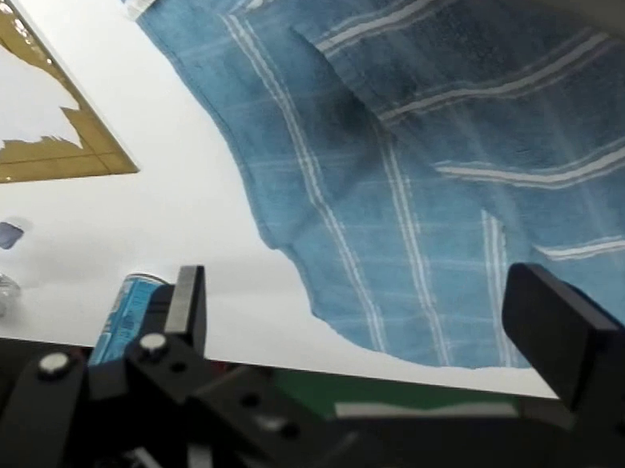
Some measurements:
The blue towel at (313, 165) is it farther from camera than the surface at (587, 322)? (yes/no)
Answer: Yes
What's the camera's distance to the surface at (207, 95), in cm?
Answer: Approx. 35.2 centimetres
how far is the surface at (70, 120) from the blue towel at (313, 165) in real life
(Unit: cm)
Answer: Approx. 19.4 centimetres
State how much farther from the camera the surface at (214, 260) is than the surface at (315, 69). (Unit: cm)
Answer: Approx. 22.6 centimetres
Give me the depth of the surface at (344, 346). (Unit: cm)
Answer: Approx. 65.4 centimetres
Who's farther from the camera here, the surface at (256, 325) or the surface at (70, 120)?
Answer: The surface at (256, 325)
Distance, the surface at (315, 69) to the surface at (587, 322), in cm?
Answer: Approx. 22.8 centimetres
